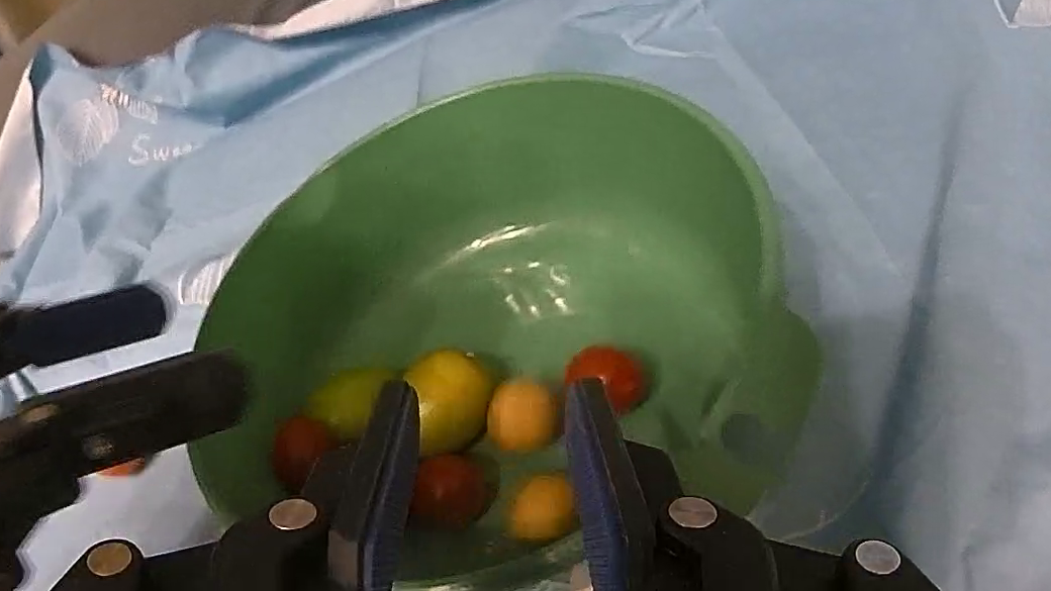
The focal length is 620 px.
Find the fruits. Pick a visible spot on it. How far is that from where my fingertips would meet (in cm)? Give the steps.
Where the fingertips would meet: pixel (502, 408), depth ≈ 12.9 cm
Fruits: pixel (445, 389), depth ≈ 21.7 cm
Ahead = object depth - fingertip depth = 21.7 - 12.9 = 8.8 cm
Right of the fingertips ≈ -2.0 cm
Down from the fingertips ≈ 1.8 cm
Total distance = √(ahead² + right² + down²) = √(8.8² + (-2.0)² + 1.8²) = 9.2 cm
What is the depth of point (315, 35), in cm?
54.1
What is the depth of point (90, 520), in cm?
27.1
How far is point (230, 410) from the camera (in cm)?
12.6
